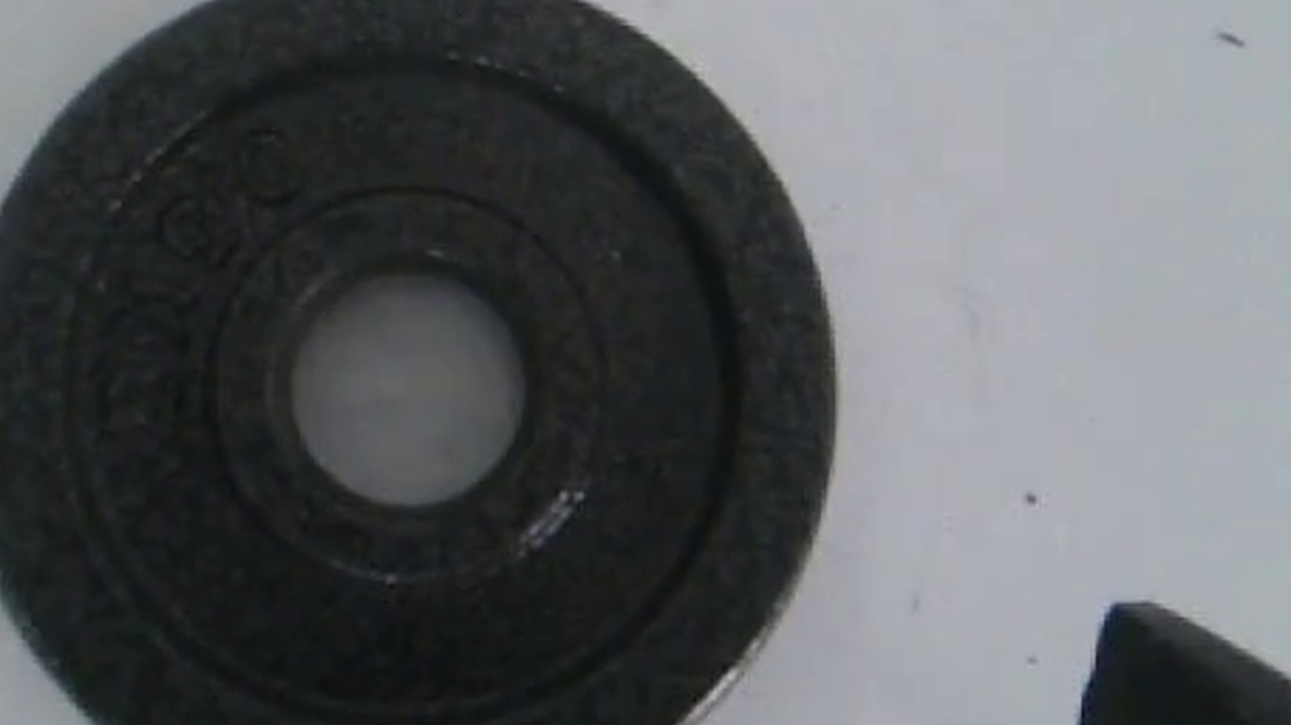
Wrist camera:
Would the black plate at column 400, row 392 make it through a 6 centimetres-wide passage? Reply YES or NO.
NO.
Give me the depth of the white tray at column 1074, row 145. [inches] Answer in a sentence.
The range from the camera to the white tray at column 1074, row 145 is 6.6 inches.
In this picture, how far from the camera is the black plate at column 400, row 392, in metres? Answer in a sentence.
The black plate at column 400, row 392 lies at roughly 0.153 metres from the camera.
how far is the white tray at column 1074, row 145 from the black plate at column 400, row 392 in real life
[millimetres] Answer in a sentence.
A straight line from the black plate at column 400, row 392 to the white tray at column 1074, row 145 would be 86 millimetres long.
